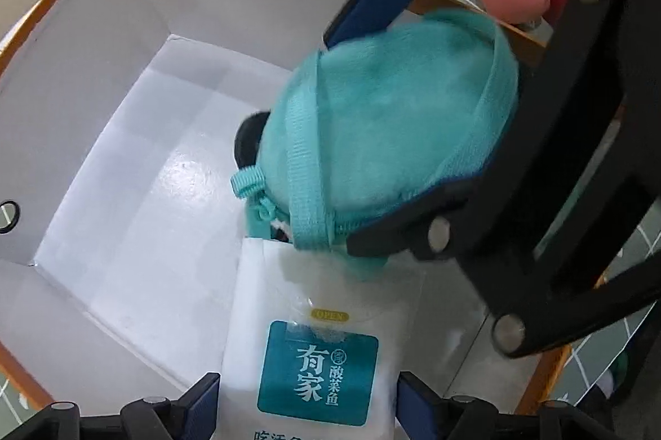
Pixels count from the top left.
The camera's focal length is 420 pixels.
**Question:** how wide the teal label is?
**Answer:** Somewhere near 3.7 cm.

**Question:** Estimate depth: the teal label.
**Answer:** 13.8 cm or so.

